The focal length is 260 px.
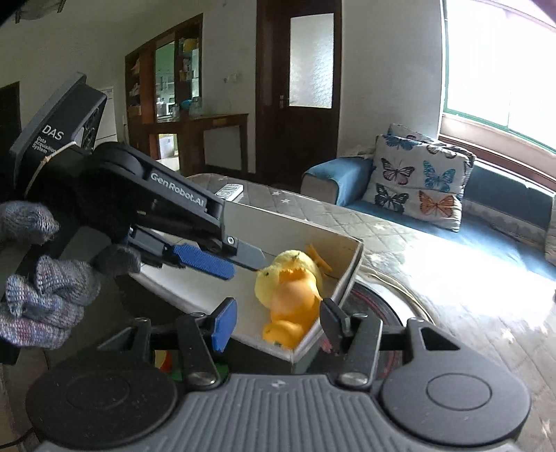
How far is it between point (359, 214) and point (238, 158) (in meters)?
2.319

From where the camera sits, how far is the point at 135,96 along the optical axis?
137.02 inches

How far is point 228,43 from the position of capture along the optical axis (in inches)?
81.28

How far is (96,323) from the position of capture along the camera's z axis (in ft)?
0.861

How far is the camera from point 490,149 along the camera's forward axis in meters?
1.517

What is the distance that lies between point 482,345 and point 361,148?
1695 mm

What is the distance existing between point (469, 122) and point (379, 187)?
1.291m

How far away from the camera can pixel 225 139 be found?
8.573ft

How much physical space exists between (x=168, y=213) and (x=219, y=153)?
283.7 cm

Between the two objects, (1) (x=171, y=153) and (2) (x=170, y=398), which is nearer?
(2) (x=170, y=398)

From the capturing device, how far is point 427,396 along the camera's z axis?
4.5 cm

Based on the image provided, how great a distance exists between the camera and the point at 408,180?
1340 millimetres

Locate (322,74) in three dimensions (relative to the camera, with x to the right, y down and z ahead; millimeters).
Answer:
(421, -1561, 2032)

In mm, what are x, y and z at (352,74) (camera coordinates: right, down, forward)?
(569, -1257, 1605)

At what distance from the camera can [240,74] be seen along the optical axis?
2.161 metres

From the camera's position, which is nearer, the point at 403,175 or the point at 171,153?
the point at 403,175

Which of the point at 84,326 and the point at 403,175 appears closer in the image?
the point at 84,326
